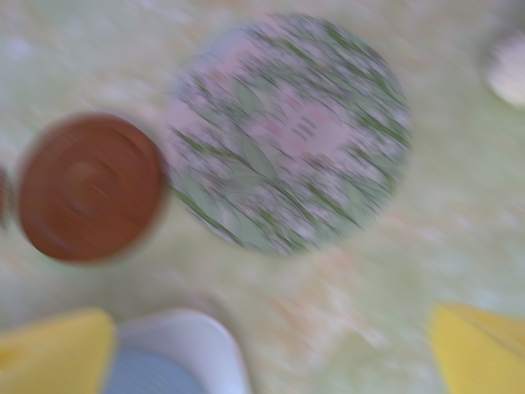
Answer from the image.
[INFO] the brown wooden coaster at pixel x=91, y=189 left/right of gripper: Left.
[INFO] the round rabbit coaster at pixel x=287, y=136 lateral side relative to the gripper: Right.
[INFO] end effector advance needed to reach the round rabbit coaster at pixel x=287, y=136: 16 cm.
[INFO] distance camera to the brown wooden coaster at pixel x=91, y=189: 23 cm.
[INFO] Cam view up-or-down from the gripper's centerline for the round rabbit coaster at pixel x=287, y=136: Up.
